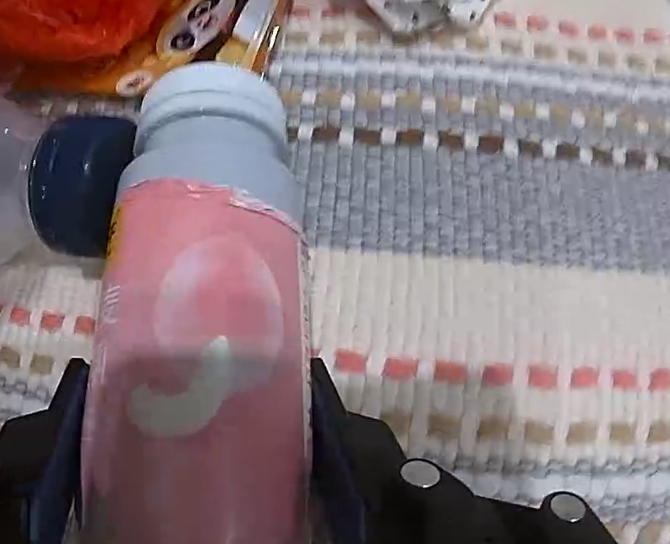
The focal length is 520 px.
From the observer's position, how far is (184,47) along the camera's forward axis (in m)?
0.16

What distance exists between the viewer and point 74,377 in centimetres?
10.0

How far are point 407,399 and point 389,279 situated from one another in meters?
0.03

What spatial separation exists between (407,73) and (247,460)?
13.5cm

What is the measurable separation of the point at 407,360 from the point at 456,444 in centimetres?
2.6

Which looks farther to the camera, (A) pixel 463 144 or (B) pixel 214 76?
(A) pixel 463 144

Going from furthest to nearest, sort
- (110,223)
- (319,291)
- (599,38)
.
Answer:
1. (599,38)
2. (319,291)
3. (110,223)

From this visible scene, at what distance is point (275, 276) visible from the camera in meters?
0.11

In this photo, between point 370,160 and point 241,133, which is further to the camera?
point 370,160

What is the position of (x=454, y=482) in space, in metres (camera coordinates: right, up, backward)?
(0.023, -0.036, -0.085)

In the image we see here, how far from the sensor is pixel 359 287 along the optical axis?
5.59 inches

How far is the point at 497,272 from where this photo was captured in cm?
14.1

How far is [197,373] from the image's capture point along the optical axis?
0.291ft

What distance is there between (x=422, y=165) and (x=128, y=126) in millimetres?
86

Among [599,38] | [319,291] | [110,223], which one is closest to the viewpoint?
[110,223]

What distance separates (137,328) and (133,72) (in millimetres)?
113

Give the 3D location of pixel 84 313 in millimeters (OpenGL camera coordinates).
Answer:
(-74, -13, -143)

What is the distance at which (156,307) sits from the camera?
0.308ft

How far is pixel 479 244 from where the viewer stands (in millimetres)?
144

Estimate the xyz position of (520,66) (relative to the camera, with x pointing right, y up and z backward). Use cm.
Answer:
(6.9, 6.9, -16.6)

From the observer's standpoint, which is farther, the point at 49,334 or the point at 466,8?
the point at 466,8

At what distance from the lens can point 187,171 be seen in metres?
0.11

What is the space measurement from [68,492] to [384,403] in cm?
7.9
